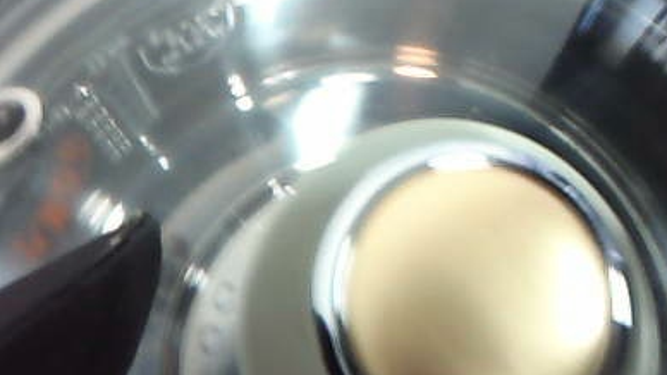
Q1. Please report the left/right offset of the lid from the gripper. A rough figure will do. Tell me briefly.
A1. Roughly 3 cm to the left.

